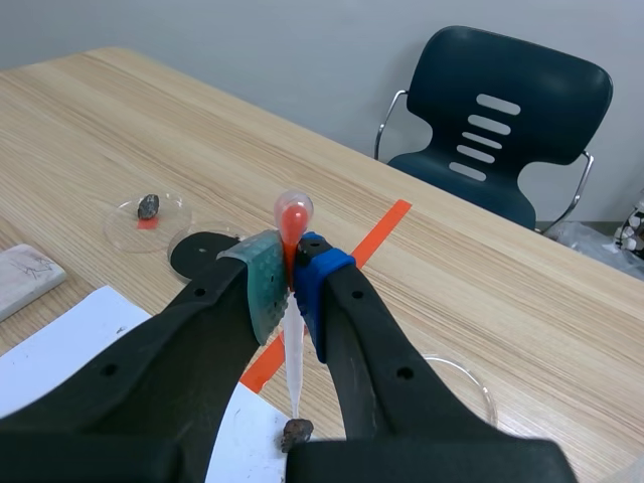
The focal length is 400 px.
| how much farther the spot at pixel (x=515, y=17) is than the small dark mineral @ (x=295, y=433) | 0.673 metres |
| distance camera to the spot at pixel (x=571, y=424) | 0.343 metres |
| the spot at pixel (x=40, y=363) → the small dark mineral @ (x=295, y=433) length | 0.215 metres |
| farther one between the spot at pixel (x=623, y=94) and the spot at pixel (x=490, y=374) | The spot at pixel (x=623, y=94) |
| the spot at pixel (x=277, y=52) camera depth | 1.033 metres |
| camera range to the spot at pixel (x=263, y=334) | 0.111 metres |
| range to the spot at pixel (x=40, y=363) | 0.315 metres |
